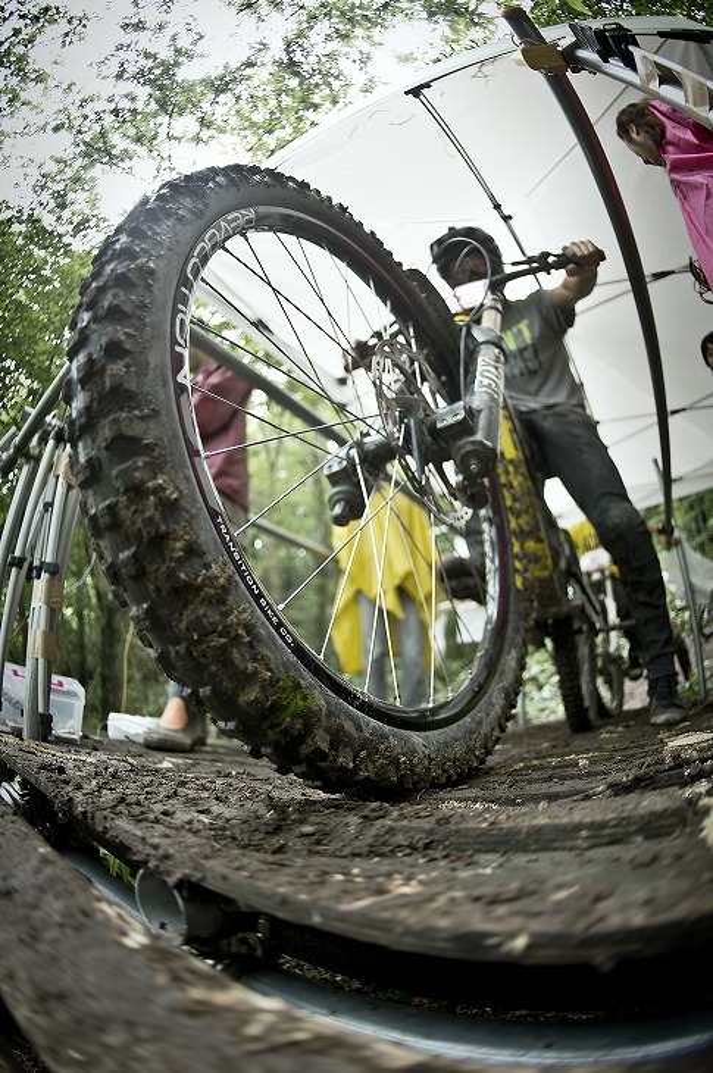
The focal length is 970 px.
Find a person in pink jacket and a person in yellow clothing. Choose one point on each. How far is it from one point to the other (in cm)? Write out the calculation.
Person in pink jacket: at (231, 490), depth ~ 387.8 cm
Person in yellow clothing: at (385, 598), depth ~ 417.7 cm
Offset across the image ~ 77.7 cm
Depth offset = 417.7 - 387.8 = 29.9 cm
Straight-line distance = sqrt(offset across the image**2 + depth offset**2) = sqrt(77.7**2 + 29.9**2) = 83.3 cm
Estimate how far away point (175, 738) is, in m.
3.168
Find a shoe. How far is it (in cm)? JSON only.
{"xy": [178, 737], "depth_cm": 318.3}
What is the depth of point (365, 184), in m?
4.133
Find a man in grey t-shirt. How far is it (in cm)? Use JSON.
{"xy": [572, 434], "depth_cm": 340.5}
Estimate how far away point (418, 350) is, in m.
2.843
